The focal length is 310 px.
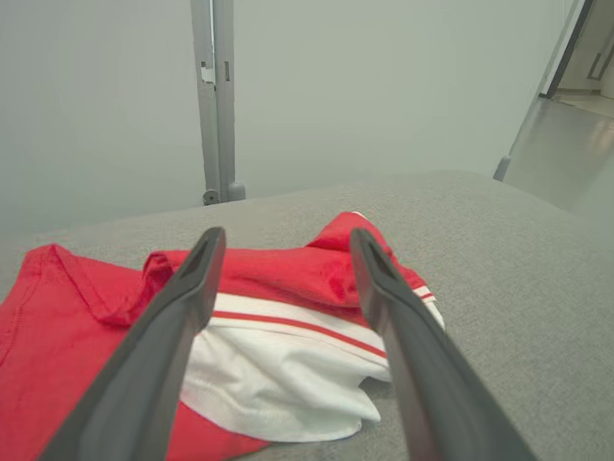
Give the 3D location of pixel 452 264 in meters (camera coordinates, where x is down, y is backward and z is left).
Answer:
(0.037, -0.360, -0.159)

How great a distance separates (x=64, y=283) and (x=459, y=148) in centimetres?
98.3

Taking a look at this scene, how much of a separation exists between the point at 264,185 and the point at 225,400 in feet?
1.967

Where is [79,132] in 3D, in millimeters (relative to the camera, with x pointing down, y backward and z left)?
(-167, -487, 384)

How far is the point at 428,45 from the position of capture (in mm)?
704

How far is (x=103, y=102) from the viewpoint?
1.581 feet

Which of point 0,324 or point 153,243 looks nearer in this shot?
point 0,324

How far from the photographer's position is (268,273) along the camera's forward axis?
17.9cm

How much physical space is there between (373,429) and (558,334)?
0.205 m

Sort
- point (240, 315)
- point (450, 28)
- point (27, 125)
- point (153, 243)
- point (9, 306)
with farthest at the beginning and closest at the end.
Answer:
point (450, 28), point (27, 125), point (153, 243), point (9, 306), point (240, 315)

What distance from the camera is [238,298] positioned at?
0.567 ft

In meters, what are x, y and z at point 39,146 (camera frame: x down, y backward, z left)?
(-0.139, -0.467, 0.442)

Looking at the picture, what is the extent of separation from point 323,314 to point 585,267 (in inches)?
14.88

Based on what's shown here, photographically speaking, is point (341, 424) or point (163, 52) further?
point (163, 52)

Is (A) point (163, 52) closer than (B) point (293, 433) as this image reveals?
No

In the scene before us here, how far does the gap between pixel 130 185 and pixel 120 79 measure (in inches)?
7.73

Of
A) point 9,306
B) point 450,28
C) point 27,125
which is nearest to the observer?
point 9,306

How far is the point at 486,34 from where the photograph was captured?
0.750 metres

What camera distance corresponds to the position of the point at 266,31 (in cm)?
54.1

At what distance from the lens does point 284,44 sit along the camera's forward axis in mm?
570

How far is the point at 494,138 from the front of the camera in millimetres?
971

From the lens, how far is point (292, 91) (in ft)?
2.069

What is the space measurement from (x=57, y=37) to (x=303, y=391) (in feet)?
1.826
